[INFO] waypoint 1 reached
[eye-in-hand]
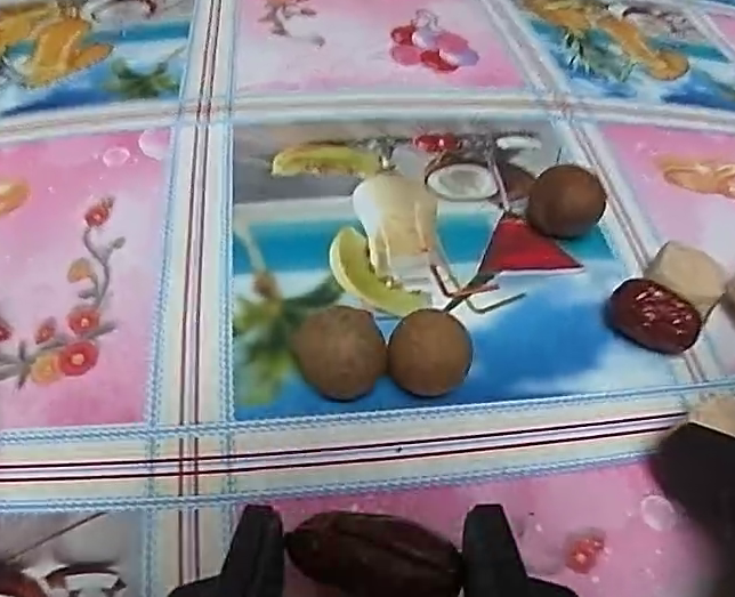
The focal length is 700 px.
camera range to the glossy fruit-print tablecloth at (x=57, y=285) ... 0.198 meters
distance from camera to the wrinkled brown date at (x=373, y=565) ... 0.109 meters
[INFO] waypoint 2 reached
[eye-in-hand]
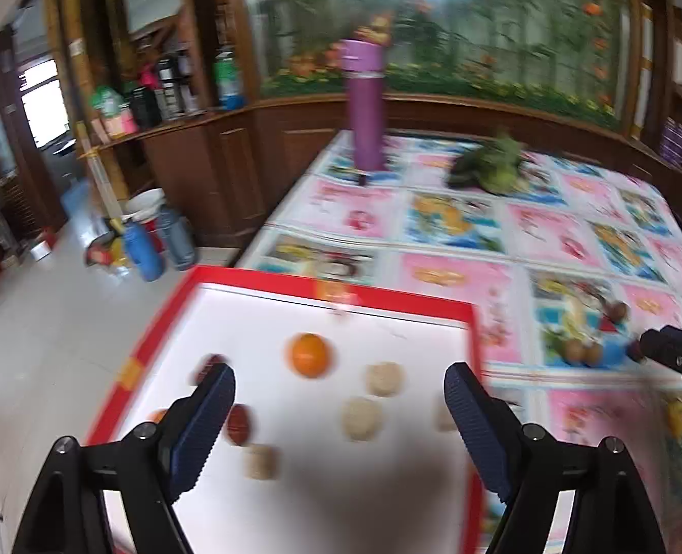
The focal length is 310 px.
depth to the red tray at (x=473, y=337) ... 0.229 meters
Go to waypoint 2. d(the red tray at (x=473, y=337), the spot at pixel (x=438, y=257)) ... 0.124 meters
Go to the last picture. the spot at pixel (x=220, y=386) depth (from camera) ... 0.094 meters
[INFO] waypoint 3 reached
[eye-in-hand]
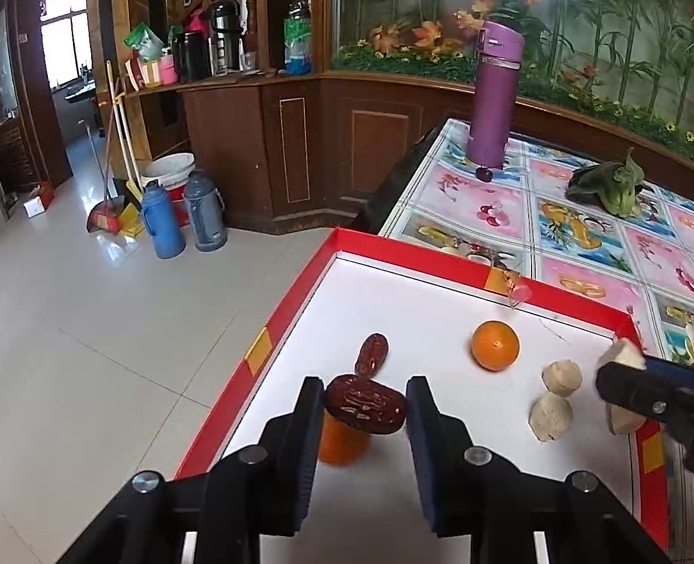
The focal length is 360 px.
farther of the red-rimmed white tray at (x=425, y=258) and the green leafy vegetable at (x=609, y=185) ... the green leafy vegetable
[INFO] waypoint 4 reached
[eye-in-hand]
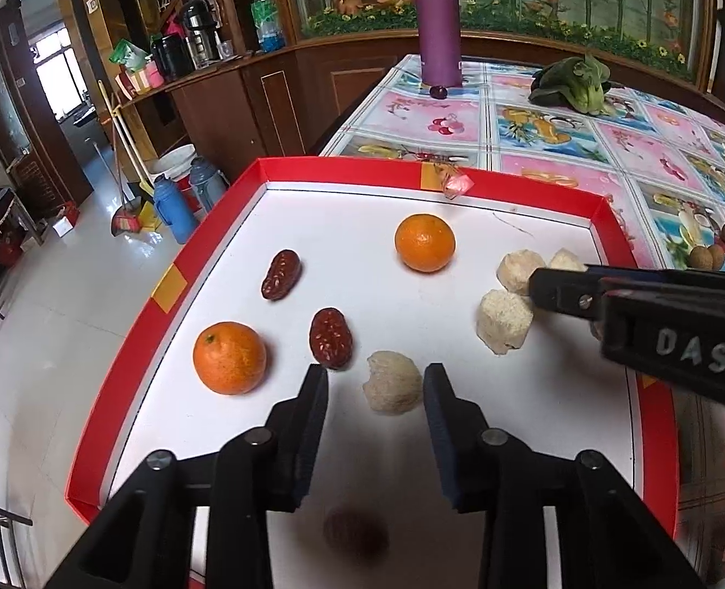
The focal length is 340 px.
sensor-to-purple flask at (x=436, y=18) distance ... 0.338 meters
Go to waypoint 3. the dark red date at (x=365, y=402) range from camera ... 0.108 meters
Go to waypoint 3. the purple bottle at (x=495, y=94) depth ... 0.432 meters
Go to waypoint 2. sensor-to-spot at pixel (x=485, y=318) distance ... 0.266 meters
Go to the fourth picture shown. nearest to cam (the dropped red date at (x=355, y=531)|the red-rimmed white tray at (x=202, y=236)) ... the dropped red date
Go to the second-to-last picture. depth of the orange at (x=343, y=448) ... 0.157 meters
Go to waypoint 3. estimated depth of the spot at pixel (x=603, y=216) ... 0.410 meters
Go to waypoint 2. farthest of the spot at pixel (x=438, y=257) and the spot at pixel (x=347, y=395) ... the spot at pixel (x=438, y=257)
